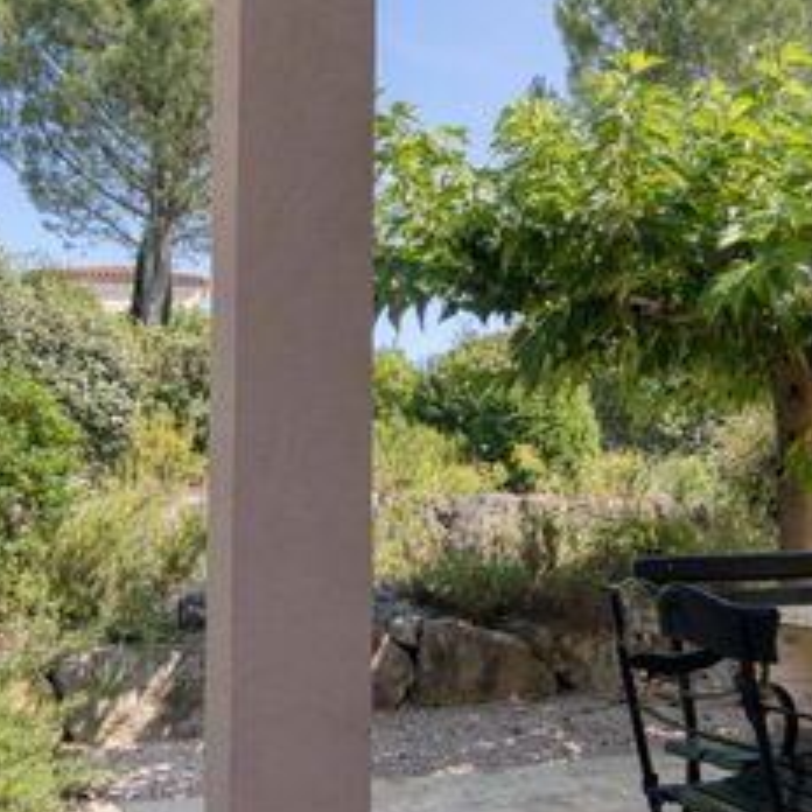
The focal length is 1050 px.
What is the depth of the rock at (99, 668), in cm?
375.2
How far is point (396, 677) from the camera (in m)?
4.211
